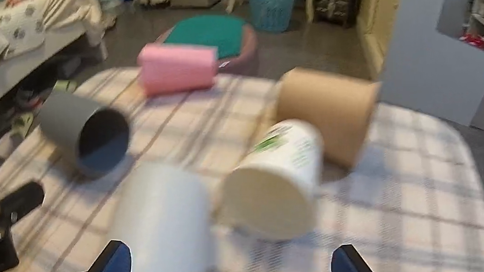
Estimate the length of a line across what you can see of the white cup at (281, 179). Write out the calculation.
Real size ≈ 6.2 cm
Endpoints: (229, 174), (318, 183)
Size in pixels = sqrt((318 - 229)^2 + (183 - 174)^2) = 89 px
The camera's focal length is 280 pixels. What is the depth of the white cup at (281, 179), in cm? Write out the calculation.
Distance = focal length * real size / size in pixels = 280 * 6.2 / 89 = 19.5 cm
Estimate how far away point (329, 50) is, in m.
1.683
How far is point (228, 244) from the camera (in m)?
0.217
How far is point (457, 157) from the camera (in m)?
0.276
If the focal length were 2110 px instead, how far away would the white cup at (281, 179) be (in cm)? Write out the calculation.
Distance = focal length * real size / size in pixels = 2110 * 6.2 / 89 = 147.0 cm
